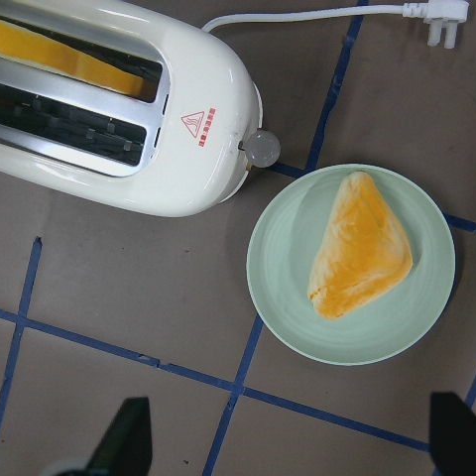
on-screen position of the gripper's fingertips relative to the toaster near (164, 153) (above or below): Below
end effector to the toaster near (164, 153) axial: 5.9 in
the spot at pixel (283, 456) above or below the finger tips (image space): Below
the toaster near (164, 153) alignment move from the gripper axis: Left by 2.8 in, up by 4.0 in
